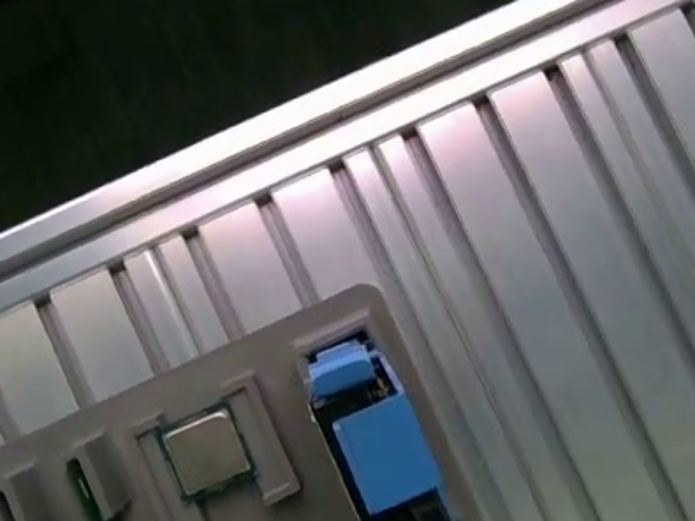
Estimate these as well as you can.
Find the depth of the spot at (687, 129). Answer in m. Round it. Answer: 0.35m from the camera.
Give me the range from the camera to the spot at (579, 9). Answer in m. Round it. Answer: About 0.35m.
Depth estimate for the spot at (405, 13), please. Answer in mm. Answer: The camera is 1188mm from the spot at (405, 13).
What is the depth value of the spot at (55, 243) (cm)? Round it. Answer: The camera is 34cm from the spot at (55, 243).
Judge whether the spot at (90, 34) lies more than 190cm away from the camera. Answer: no
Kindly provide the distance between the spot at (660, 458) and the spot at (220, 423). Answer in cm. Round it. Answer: I get 21cm.
